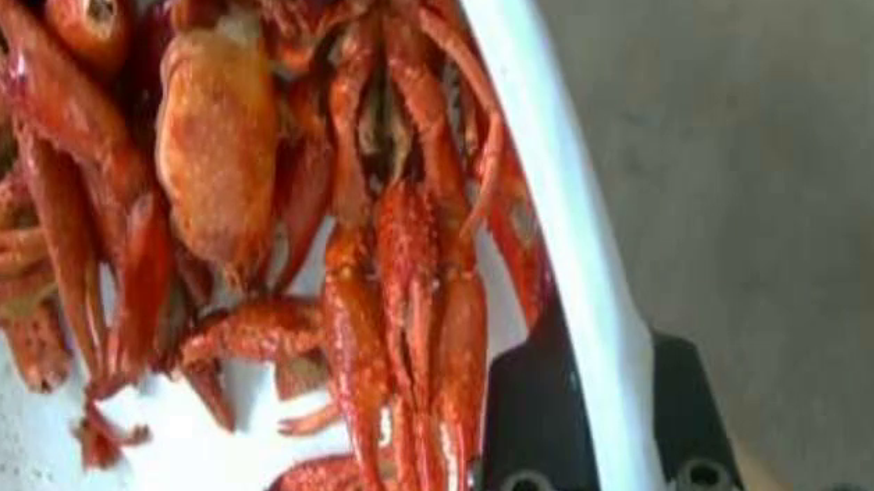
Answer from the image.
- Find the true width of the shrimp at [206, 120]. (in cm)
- 2.2 cm
